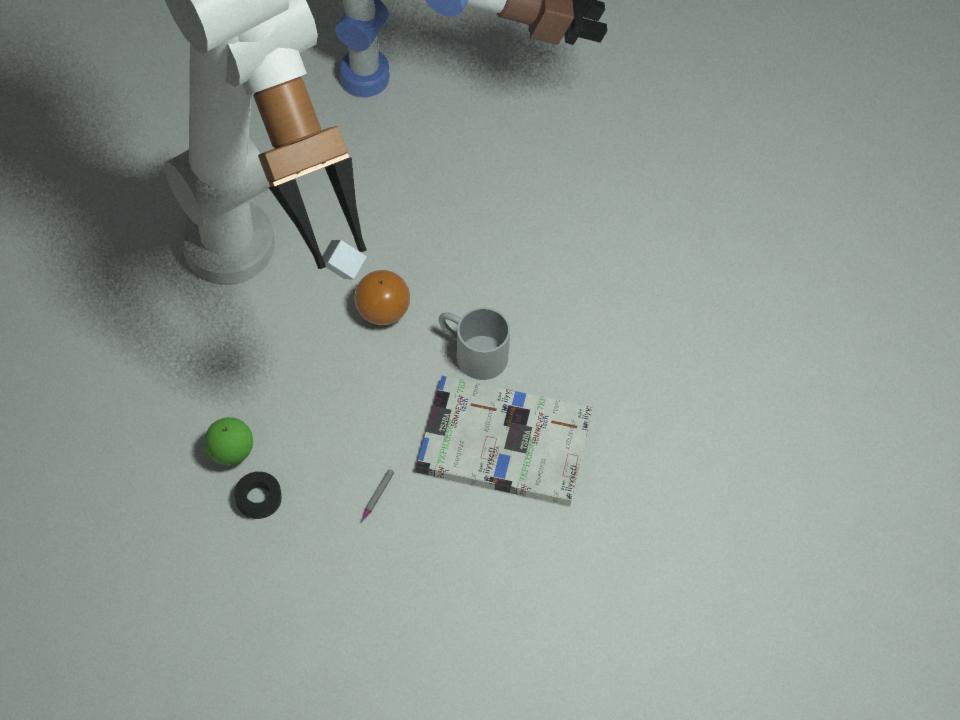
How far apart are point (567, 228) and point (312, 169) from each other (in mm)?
599

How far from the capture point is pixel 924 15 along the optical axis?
2925 millimetres

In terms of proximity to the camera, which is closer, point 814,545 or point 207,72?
point 207,72

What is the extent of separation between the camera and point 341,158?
2210 mm

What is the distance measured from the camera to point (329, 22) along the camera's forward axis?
9.475 ft

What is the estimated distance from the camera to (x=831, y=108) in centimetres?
282.3

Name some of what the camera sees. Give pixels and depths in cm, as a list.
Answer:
- mug [480, 341]: 258.7 cm
- book [504, 440]: 249.0 cm

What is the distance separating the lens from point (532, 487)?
2.454 metres

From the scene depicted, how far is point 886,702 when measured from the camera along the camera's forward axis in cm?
233.0

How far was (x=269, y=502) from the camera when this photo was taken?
2433mm

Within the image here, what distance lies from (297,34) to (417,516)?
0.677m

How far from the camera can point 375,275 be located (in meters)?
2.562

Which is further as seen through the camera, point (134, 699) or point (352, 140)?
point (352, 140)

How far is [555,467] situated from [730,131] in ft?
2.151

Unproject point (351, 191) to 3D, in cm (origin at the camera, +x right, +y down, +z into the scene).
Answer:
(-15.6, -20.4, 221.1)

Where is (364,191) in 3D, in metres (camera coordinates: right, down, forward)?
(-0.172, -0.251, 2.721)

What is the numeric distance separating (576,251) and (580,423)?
298 mm

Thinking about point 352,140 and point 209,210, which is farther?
point 352,140
